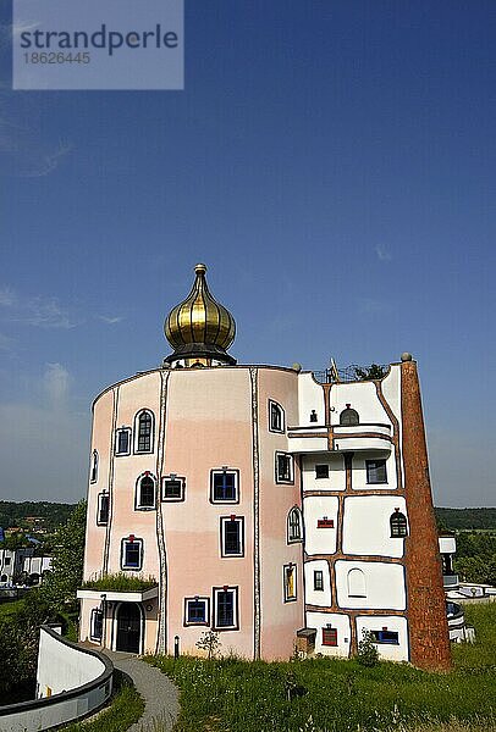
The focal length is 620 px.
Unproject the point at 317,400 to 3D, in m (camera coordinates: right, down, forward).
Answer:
(2.97, 1.50, 26.70)

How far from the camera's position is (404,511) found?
24422 millimetres

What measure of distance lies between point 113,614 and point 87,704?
10.6 meters

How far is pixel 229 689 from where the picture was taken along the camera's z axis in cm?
1698

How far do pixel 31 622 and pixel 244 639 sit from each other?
15606 millimetres

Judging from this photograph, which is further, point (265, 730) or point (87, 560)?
point (87, 560)

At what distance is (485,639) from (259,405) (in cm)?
1506

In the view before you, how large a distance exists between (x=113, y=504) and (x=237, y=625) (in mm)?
6980

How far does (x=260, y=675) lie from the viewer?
63.2 ft

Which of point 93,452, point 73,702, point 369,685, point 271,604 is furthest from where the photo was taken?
point 93,452

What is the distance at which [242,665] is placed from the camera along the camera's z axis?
69.3 feet

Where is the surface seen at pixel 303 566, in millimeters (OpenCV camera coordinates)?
(2307, 8339, 25719)

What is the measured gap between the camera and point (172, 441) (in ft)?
81.3

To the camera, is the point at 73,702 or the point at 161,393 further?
the point at 161,393

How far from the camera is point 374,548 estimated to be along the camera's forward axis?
24.6 m

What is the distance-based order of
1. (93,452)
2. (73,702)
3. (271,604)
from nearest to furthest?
1. (73,702)
2. (271,604)
3. (93,452)

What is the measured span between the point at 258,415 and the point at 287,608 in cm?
765

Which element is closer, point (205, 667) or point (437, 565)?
point (205, 667)

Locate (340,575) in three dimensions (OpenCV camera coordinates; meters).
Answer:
(3.72, 8.45, 24.98)

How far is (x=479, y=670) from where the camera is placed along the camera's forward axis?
21.7 meters

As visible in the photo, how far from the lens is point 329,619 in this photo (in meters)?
24.8

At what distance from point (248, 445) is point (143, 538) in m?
5.47

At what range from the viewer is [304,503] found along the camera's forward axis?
26.3 meters
